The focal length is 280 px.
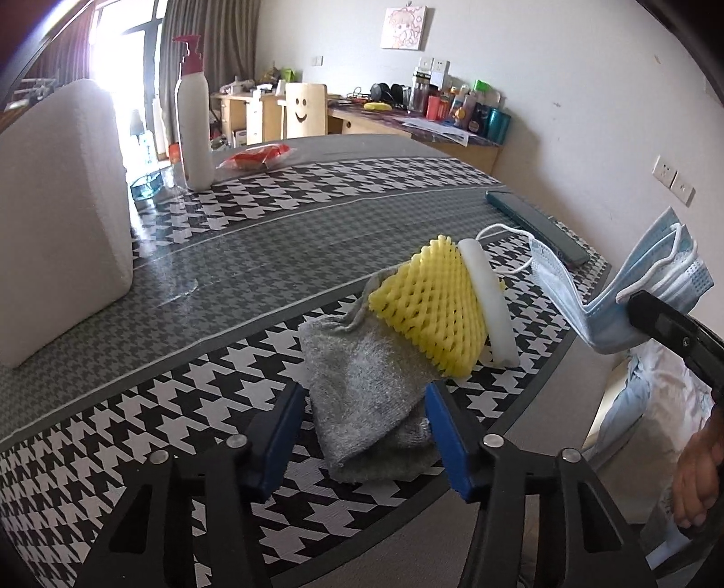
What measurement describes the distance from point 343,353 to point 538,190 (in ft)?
3.778

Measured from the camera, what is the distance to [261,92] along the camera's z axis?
123.5 centimetres

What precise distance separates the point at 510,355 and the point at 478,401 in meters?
0.034

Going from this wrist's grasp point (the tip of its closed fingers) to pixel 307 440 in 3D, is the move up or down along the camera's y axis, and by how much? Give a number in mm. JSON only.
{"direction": "down", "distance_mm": 22}

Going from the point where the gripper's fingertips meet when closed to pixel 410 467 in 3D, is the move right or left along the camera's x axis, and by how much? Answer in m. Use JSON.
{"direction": "right", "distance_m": 0.021}

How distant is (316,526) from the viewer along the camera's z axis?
9.0 centimetres

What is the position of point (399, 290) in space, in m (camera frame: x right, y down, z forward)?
(0.018, -0.013, 0.141)

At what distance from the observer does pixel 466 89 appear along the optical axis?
32.87 inches

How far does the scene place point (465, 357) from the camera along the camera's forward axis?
13.1 cm

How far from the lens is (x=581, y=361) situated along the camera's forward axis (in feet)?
0.556

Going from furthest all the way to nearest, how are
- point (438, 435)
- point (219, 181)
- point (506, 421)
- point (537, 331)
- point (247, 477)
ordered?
point (219, 181) → point (537, 331) → point (506, 421) → point (438, 435) → point (247, 477)

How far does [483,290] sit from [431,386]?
89 millimetres

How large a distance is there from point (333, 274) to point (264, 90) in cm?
185.9

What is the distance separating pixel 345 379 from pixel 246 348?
59 mm

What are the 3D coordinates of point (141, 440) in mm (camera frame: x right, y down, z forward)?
(-111, 62, 95)

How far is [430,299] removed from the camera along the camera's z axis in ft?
0.492

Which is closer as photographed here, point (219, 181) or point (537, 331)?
point (537, 331)

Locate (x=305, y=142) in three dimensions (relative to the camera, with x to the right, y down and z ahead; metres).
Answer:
(-0.104, -0.307, 0.419)

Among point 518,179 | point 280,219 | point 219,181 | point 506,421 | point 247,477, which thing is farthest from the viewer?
point 518,179

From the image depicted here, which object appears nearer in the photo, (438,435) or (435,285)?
(438,435)

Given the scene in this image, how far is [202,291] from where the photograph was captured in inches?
6.47

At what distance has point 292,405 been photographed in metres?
0.098

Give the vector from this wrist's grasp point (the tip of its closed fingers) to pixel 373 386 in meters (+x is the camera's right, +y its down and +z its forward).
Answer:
(0.005, -0.003, -0.009)

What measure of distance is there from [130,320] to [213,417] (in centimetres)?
9.8

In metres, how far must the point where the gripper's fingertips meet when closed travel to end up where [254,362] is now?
0.059

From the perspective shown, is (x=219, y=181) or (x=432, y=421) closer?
(x=432, y=421)

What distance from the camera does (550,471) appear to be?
60mm
